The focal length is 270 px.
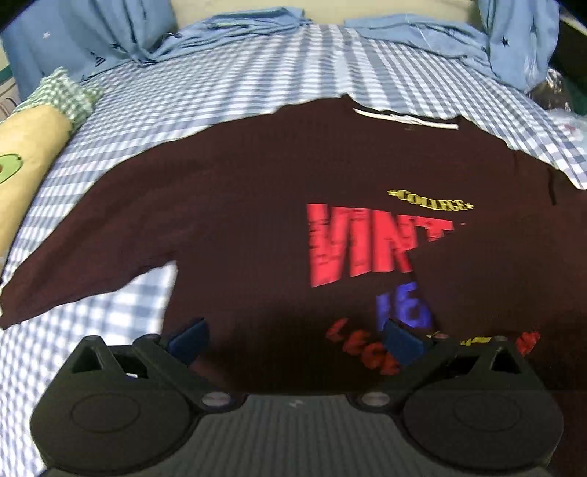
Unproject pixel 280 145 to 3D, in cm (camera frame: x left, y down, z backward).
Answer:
(2.2, -14.7, -35.2)

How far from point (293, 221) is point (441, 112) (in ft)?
1.219

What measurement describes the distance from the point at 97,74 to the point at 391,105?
49.25 inches

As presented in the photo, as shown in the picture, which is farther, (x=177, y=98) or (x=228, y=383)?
(x=177, y=98)

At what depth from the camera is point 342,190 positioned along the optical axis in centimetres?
31.0

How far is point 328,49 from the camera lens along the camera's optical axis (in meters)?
0.572

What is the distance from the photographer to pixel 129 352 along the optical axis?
8.0cm

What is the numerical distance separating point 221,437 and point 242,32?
1006 millimetres

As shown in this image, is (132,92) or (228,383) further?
(132,92)

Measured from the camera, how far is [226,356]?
0.726 feet

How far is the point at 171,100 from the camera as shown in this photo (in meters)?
0.488

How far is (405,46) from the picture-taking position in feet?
1.986

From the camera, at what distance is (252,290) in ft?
0.830

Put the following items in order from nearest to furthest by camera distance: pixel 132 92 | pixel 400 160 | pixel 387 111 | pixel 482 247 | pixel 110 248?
pixel 482 247 < pixel 110 248 < pixel 400 160 < pixel 387 111 < pixel 132 92

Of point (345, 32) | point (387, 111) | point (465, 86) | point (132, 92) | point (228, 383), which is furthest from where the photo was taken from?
point (345, 32)

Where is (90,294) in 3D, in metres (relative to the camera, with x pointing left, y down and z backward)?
(0.258, 0.050, -0.268)

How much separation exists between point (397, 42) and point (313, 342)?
890 millimetres

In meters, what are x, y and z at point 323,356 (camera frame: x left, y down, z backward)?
(-0.022, 0.087, -0.221)

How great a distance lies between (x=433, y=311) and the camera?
0.228 metres

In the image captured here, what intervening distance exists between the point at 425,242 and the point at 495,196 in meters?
0.153

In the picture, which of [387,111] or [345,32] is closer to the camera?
[387,111]

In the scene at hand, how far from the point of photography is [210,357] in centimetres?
22.0

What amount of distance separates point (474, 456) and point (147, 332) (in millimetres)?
286
